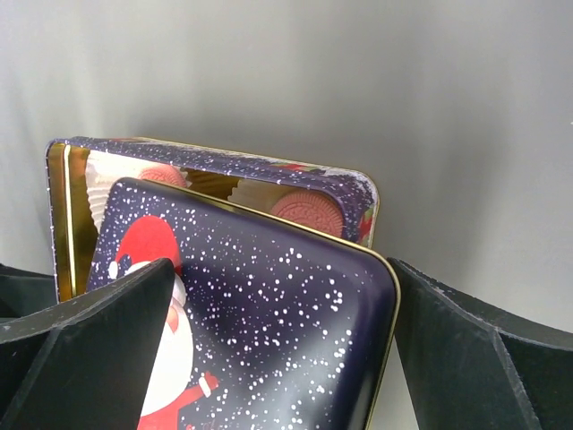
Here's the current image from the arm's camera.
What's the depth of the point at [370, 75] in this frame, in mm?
159 millimetres.

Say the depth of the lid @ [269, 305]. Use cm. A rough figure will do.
12 centimetres.

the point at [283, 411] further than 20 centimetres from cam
No.

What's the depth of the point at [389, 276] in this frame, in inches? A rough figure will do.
4 inches.

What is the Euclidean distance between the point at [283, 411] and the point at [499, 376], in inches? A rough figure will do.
3 inches.

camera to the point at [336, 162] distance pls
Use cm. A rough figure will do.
17 centimetres.

